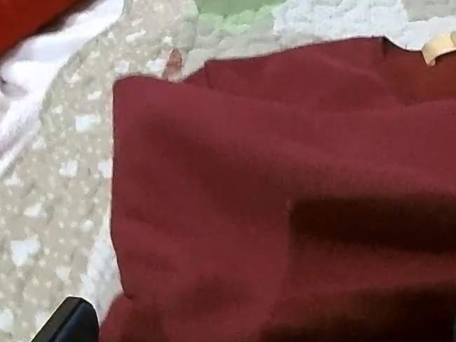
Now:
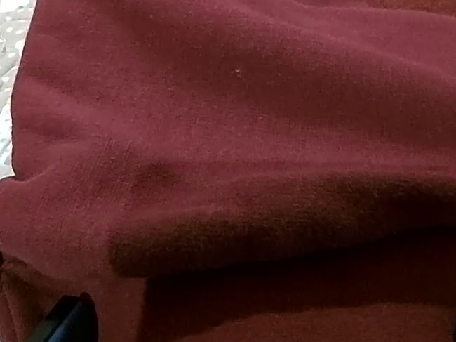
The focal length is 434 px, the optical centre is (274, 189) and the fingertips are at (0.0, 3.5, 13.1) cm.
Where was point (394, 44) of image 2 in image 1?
[417, 158]
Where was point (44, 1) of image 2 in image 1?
[120, 146]
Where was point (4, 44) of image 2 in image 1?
[88, 165]
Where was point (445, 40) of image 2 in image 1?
out of view
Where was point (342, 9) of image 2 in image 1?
[373, 116]
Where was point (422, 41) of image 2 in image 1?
[440, 143]
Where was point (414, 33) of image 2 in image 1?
[434, 139]
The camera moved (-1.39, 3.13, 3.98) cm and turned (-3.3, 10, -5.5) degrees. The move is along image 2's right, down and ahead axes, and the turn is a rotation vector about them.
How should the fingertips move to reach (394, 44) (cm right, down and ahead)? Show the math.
Same point in image 1: (417, 158)
Lens distortion: too large to triangulate
Depth by eye ~ 15.7 cm
Right of the camera ~ 4.6 cm
Down from the camera ~ -5.6 cm
From the fingertips = (right, down, depth) - fingertips = (4.6, -5.6, 15.7) - (0.0, 3.5, 13.1) = (4.6, -9.1, 2.6) cm
Between the fingers? no
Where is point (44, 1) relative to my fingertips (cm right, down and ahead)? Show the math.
Same point in image 1: (120, 146)
Lens distortion: too large to triangulate
Depth by eye ~ 13.6 cm
Right of the camera ~ -8.7 cm
Down from the camera ~ -7.1 cm
From the fingertips = (right, down, depth) - fingertips = (-8.7, -7.1, 13.6) - (0.0, 3.5, 13.1) = (-8.7, -10.6, 0.5) cm
Between the fingers? no
